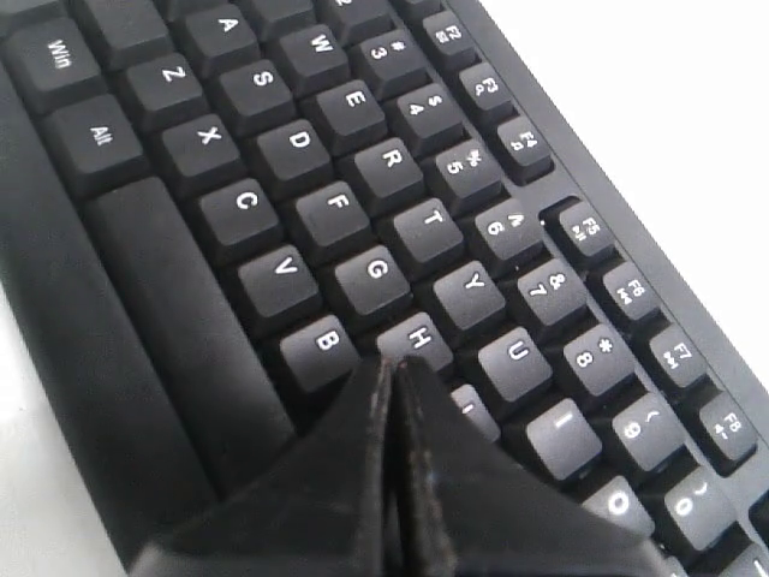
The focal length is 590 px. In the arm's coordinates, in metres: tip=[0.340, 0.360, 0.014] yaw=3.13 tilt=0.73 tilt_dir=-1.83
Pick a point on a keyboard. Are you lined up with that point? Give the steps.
Keyboard: pixel (300, 144)
Going straight down, the gripper lands at: (384, 431)
Gap right in the image: about -0.022 m
Gap up in the image: about 0.068 m
Image right, in the arm's axes = (cos(yaw), sin(yaw)) = (cos(3.13), sin(3.13)) = (-1.000, 0.012)
Image up, in the arm's axes = (-sin(yaw), cos(yaw)) = (-0.012, -1.000)
Move = gap right * image right + gap up * image up = -0.022 * (-1.000, 0.012) + 0.068 * (-0.012, -1.000) = (0.021, -0.068) m
New position = tip + move = (0.340, 0.360) + (0.021, -0.068) = (0.361, 0.292) m
Length of the move = sqrt(0.021^2 + (-0.068)^2) = 0.071 m
Lined up (within 0.02 m)? 0.071 >= 0.02, so no
